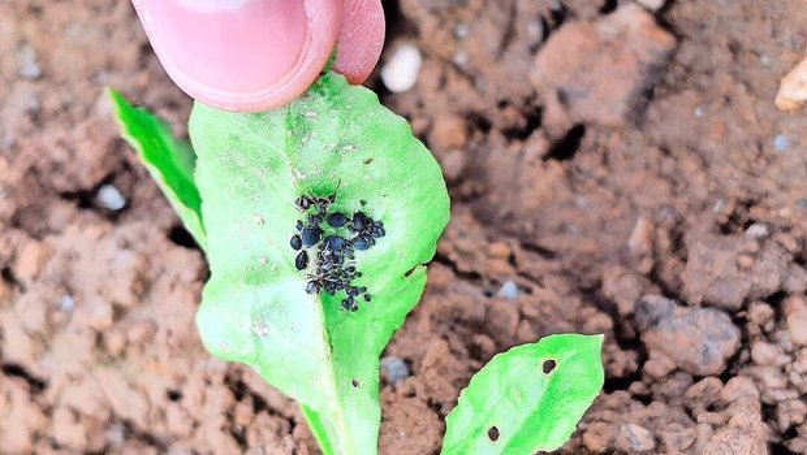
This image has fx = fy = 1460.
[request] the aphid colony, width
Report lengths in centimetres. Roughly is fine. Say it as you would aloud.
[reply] One centimetre.
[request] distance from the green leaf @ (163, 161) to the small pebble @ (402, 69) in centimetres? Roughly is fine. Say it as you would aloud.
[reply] Three centimetres.
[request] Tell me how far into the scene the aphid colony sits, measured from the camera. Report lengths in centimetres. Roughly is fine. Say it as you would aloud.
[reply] Fifteen centimetres.
